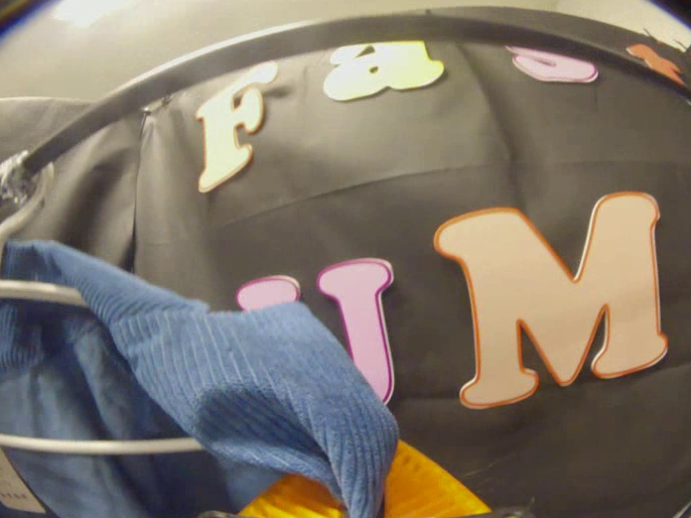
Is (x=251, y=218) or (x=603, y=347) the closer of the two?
(x=603, y=347)

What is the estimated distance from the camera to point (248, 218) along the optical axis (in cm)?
57.6

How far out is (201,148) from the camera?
0.678 metres

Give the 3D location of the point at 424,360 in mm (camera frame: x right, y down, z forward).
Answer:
(113, 163, 420)

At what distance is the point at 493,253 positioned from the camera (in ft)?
1.230

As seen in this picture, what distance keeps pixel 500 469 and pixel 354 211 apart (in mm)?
523

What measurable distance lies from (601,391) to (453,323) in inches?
10.49

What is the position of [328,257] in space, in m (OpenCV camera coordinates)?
(-0.027, -0.003, 0.494)

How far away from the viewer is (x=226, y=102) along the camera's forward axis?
2.199 feet

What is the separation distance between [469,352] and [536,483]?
303mm

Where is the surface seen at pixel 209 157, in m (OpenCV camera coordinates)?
(-0.311, -0.276, 0.655)

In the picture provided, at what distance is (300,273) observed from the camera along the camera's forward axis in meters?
0.513

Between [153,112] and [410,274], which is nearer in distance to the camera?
[410,274]

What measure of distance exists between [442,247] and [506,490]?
0.463 metres

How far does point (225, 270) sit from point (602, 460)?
2.588 feet

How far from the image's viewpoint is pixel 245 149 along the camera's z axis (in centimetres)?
60.7

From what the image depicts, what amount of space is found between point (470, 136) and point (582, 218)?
22.0cm

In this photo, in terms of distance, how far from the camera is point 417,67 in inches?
19.78

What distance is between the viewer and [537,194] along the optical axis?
14.80 inches

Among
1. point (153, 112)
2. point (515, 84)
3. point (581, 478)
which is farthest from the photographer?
point (153, 112)

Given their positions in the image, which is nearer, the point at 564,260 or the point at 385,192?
the point at 564,260

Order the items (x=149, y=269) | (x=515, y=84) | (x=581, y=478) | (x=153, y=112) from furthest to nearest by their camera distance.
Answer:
1. (x=153, y=112)
2. (x=149, y=269)
3. (x=515, y=84)
4. (x=581, y=478)

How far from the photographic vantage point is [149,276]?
2.167 feet
